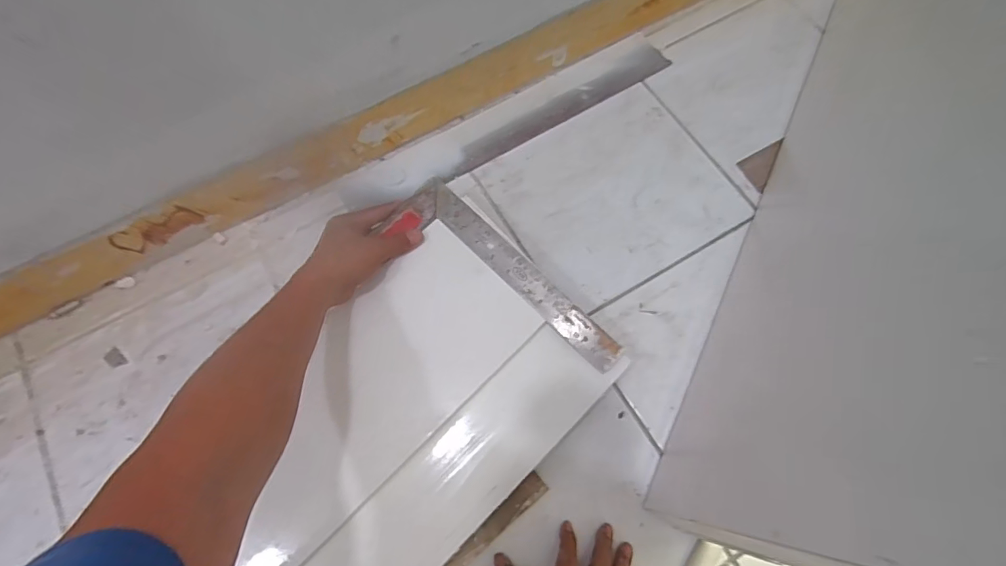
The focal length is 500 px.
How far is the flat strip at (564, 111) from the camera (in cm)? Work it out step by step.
Opposite edges: (441, 176), (663, 56)
True size ≈ 36.8 cm
Size in pixels = √((663 - 441)² + (176 - 56)²) = 252 px
Distance = focal length · true size / size in pixels = 500 · 36.8 / 252 = 73.0 cm
